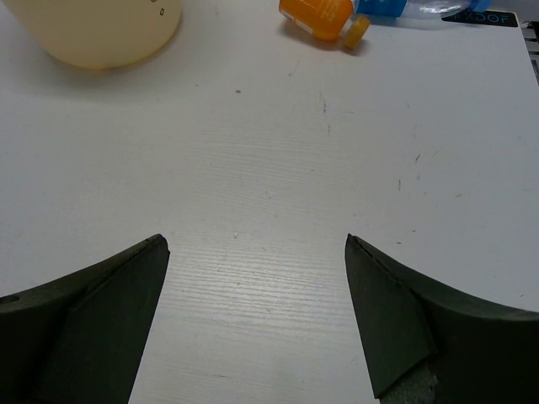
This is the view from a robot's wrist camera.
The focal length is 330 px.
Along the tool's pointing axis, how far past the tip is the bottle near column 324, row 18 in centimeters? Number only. 37.2
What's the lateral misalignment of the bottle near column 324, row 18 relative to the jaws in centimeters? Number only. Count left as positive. -7.4
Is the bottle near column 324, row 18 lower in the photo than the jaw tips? no
